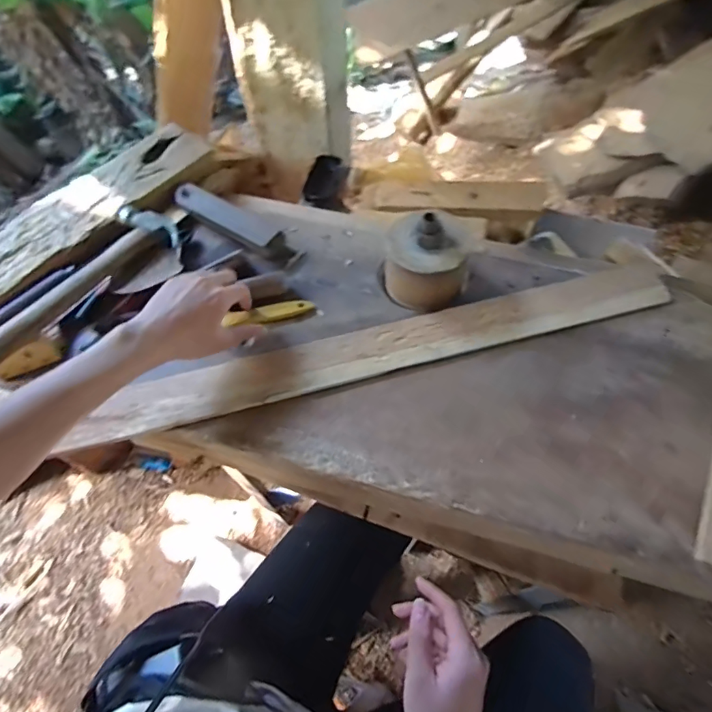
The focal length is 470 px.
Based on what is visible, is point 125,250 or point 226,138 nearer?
point 125,250

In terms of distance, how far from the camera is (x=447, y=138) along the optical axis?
2.207m

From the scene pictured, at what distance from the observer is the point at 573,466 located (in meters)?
0.495

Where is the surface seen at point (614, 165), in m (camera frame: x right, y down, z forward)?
(0.793, -0.586, 1.459)

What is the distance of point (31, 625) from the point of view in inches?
46.68

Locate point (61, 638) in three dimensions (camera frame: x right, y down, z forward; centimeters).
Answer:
(-70.9, 67.8, 114.1)

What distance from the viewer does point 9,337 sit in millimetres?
540

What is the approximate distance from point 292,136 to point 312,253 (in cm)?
36.6

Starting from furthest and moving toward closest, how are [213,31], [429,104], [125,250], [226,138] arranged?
1. [429,104]
2. [226,138]
3. [213,31]
4. [125,250]

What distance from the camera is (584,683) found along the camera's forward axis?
66.7 centimetres

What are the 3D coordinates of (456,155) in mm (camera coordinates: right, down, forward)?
(456, -910, 2151)

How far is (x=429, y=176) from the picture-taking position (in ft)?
2.522

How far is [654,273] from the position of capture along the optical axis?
62.2cm

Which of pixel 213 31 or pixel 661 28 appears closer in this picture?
pixel 213 31

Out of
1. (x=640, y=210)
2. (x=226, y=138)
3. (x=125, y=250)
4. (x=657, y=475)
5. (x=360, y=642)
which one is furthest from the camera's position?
(x=640, y=210)

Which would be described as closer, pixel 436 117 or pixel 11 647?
pixel 11 647

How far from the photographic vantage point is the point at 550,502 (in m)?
0.473

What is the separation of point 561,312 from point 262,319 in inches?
14.67

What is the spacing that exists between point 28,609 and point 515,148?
2305 mm

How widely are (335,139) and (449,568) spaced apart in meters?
0.989

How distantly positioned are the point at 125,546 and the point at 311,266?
100.7 centimetres

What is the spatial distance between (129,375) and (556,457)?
1.483 ft

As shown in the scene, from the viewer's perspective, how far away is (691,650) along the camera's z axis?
1.020 meters
